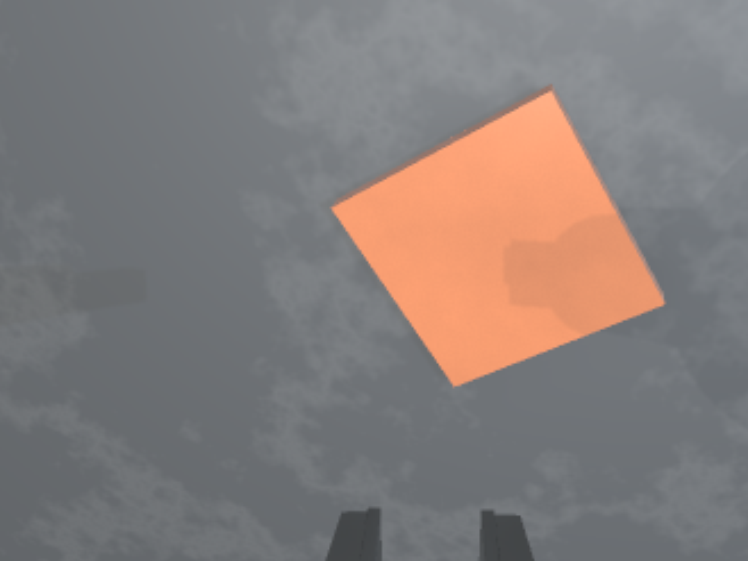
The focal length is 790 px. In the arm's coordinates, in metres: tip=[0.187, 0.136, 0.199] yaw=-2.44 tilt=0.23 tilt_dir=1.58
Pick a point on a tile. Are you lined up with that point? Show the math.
Tile: at (501, 241)
Going straight down, the gripper lands at: (502, 189)
Error right in the picture ≈ 0.000 m
Error up in the picture ≈ -0.017 m
Picture right, in the arm's axes = (cos(yaw), sin(yaw)) = (cos(-2.44), sin(-2.44)) = (-0.764, -0.645)
Picture up, in the arm's axes = (-sin(yaw), cos(yaw)) = (0.645, -0.764)
Move = error right × picture right + error up × picture up = 0.000 × (-0.764, -0.645) + (-0.017) × (0.645, -0.764) = (-0.011, 0.013) m
Goal = tip + move = (0.187, 0.136) + (-0.011, 0.013) = (0.176, 0.149) m
Distance to move = √((-0.011)² + 0.013²) = 0.017 m
Lined up (within 0.02 m)? 0.017 < 0.02, so yes
